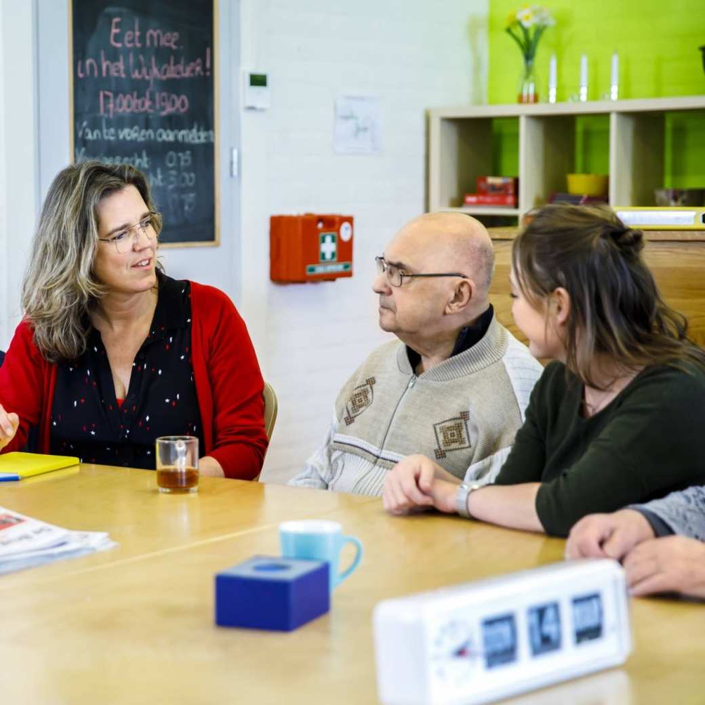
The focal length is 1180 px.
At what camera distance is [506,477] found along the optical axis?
217 centimetres

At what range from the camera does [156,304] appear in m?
2.93

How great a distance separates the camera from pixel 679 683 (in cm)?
130

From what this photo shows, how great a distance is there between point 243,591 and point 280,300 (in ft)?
11.5

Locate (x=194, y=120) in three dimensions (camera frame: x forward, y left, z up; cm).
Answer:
(456, 61, 90)

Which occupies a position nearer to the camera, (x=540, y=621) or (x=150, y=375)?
(x=540, y=621)

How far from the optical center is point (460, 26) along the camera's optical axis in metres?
5.67

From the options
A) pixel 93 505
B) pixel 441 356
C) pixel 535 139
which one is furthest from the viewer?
pixel 535 139

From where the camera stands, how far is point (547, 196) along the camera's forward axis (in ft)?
18.1

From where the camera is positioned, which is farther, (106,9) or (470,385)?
(106,9)

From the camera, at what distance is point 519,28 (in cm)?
556

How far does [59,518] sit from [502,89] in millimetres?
4247

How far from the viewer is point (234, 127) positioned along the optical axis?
470cm

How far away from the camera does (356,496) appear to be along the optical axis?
2217 mm

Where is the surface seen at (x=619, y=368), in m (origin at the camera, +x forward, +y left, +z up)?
(1.94, -0.44, -0.03)

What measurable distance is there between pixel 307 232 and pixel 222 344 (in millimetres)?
1997

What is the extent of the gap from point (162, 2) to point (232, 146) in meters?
0.62

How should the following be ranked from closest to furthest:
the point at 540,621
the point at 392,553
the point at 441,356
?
the point at 540,621, the point at 392,553, the point at 441,356

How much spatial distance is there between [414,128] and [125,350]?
295 cm

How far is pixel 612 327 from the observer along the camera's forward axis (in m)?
1.92

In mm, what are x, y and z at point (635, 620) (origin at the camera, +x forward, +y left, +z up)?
(1508, -362, -343)

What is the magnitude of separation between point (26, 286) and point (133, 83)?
1606mm
